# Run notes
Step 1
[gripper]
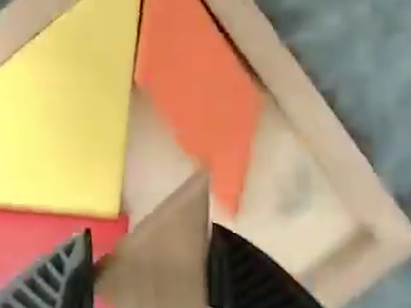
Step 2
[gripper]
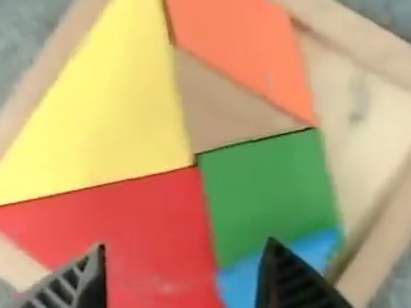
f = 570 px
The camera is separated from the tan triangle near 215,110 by 16.0 centimetres.
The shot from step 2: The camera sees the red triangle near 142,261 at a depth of 15.7 centimetres.
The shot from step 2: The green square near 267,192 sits 15.9 centimetres from the camera.
